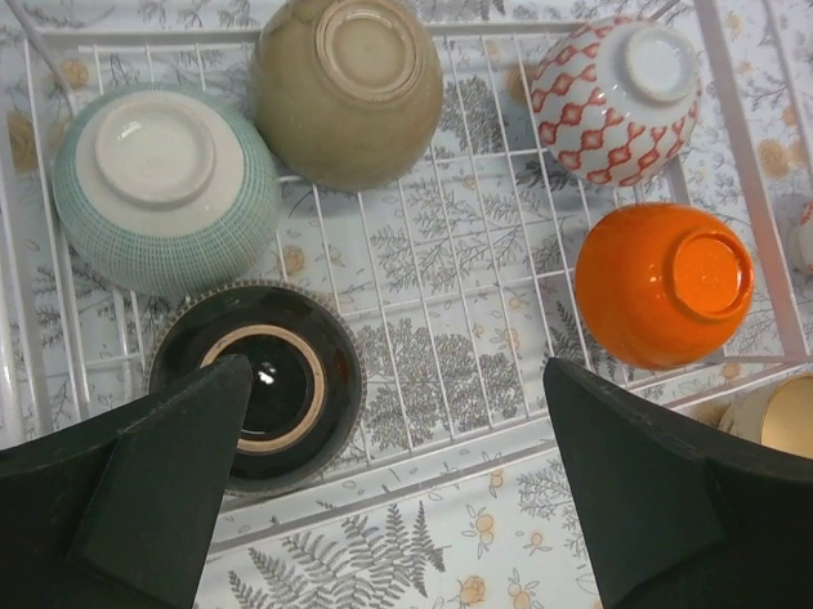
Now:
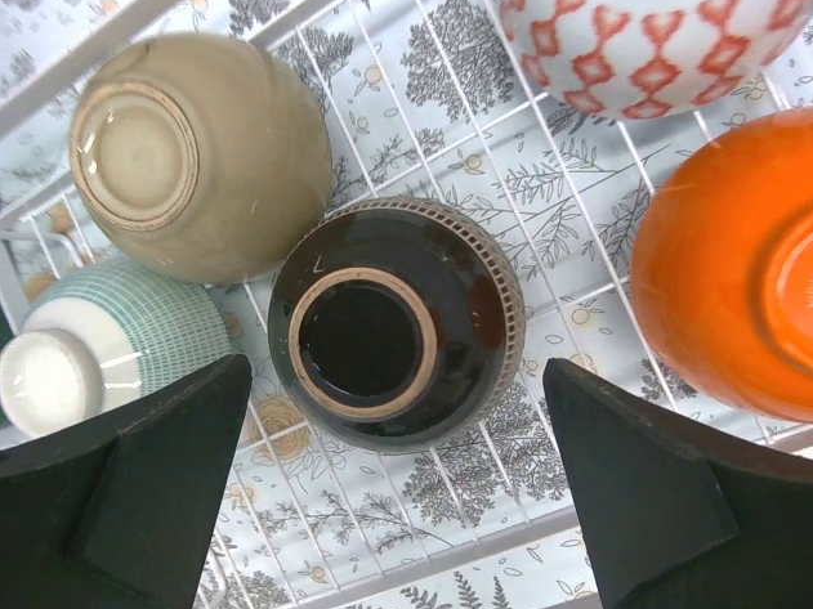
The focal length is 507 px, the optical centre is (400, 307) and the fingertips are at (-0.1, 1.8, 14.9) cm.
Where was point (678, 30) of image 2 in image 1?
[640, 135]
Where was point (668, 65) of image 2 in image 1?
[628, 151]
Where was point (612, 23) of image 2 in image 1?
[614, 119]
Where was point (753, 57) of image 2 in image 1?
[653, 167]
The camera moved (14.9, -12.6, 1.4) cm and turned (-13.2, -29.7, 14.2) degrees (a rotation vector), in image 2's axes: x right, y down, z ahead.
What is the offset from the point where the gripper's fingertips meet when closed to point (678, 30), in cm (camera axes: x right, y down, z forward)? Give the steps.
Same point in image 1: (640, 135)
Lens distortion: small
Corrected for the turn = (640, 135) rotated by (13.2, 29.7, -14.2) degrees = (1100, -322)
Shift in x = 1100 - 678 = 422 px
Pixels from centre = 1100 - 400 = 700 px
Depth = (focal length * move right - pixels from centre * move ahead) / shift = (507 * 14.9 - 700 * 1.4) / 422 = (7554.3 - 980) / 422 = 6574.3 / 422 = 15.6 cm
Right of the camera ~ 8.7 cm
Down from the camera ~ -8.7 cm
From the fingertips = (right, down, depth) - fingertips = (8.7, -8.7, 15.6) - (-0.1, 1.8, 14.9) = (8.8, -10.5, 0.7) cm
If I closed now, would that point be between the fingertips? no
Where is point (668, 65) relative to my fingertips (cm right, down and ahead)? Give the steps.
Same point in image 1: (628, 151)
Lens distortion: small
Corrected for the turn = (628, 151) rotated by (13.2, 29.7, -14.2) degrees = (1069, -273)
Shift in x = 1069 - 668 = 401 px
Pixels from centre = 1069 - 400 = 669 px
Depth = (focal length * move right - pixels from centre * move ahead) / shift = (507 * 14.9 - 669 * 1.4) / 401 = (7554.3 - 936.6) / 401 = 6617.7 / 401 = 16.5 cm
Right of the camera = (x - centre x) * depth / focal length = (668 - 400) * 16.5 / 507 = 8.7 cm
Down from the camera = (y - centre y) * depth / focal length = (65 - 307) * 16.5 / 507 = -7.9 cm
From the fingertips = (right, down, depth) - fingertips = (8.7, -7.9, 16.5) - (-0.1, 1.8, 14.9) = (8.8, -9.7, 1.6) cm
If I closed now, would that point be between the fingertips? no
